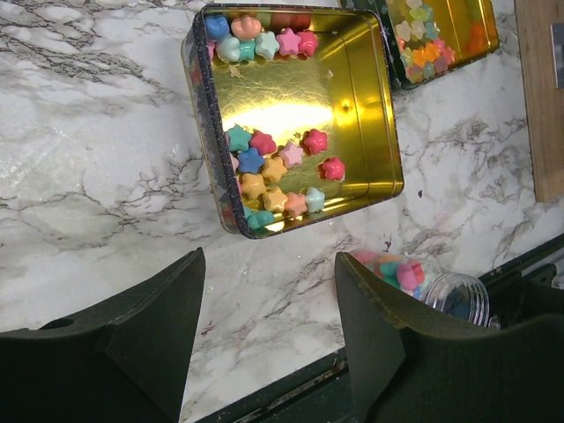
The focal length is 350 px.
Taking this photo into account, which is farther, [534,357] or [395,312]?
[395,312]

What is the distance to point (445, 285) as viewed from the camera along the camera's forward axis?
28.3 centimetres

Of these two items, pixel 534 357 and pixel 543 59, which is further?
pixel 543 59

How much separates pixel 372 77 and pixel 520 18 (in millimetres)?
359

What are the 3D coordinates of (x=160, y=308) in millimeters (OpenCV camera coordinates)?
(-34, 26, 95)

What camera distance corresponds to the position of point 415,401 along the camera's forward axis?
6.4 cm

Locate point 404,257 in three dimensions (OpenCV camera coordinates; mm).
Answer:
(112, 39, 322)

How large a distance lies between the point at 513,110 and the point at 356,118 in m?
0.32

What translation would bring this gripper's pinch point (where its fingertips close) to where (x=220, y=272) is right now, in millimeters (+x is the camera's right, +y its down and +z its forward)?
(-50, 31, 154)

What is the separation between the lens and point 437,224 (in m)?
0.44

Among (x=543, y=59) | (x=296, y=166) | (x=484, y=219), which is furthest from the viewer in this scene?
(x=543, y=59)

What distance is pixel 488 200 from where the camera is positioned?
491 mm

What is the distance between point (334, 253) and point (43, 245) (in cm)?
25.3

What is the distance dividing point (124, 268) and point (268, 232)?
0.377 feet

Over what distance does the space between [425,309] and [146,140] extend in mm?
249

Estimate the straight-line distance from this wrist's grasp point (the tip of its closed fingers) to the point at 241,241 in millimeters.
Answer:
166

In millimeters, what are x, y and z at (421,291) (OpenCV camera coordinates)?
(114, 63, 287)

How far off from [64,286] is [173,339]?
190 mm

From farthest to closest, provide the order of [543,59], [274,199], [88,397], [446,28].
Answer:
[543,59], [446,28], [274,199], [88,397]

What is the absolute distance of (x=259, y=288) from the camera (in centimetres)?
32.2

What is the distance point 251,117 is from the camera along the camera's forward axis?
0.31 meters

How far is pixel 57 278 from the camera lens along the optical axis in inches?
9.65

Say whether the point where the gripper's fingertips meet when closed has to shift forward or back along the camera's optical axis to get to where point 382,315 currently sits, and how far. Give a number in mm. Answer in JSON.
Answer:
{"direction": "back", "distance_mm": 69}

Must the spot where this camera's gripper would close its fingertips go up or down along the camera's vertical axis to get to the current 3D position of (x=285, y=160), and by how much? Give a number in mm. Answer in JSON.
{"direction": "up", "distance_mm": 68}

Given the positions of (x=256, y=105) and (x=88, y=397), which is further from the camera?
(x=256, y=105)

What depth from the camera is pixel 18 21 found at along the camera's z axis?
0.23m

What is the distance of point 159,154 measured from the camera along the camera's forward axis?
0.903ft
